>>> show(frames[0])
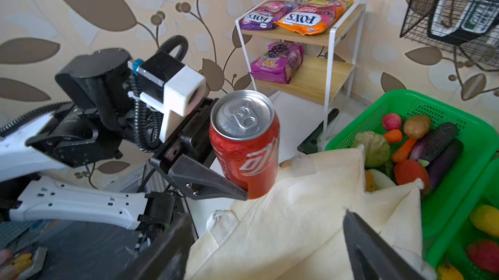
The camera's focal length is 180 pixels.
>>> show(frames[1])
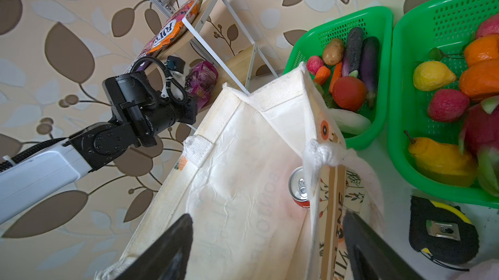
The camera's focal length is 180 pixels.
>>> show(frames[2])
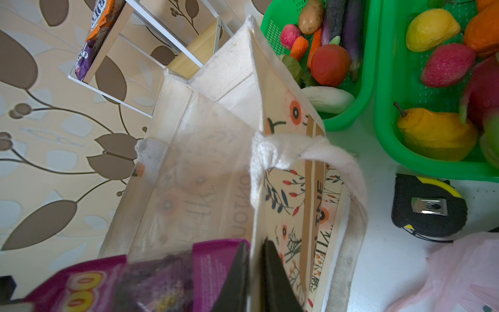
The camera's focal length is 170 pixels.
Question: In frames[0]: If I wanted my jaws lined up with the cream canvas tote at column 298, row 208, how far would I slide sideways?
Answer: 5.9 cm to the right

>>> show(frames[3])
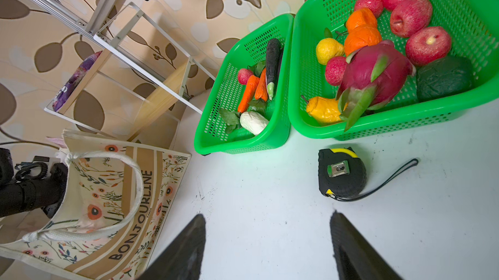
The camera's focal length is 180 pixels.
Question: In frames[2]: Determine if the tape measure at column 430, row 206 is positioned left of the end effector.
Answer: no

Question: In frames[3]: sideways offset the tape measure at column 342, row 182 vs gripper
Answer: 11.0 cm to the right

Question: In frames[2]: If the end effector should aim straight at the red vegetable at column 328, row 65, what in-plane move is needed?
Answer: 14.2 cm to the right, then 7.6 cm up

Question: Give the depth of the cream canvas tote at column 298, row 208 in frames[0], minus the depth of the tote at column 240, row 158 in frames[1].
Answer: 7.5 cm

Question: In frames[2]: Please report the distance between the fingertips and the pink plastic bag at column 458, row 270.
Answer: 28.6 cm

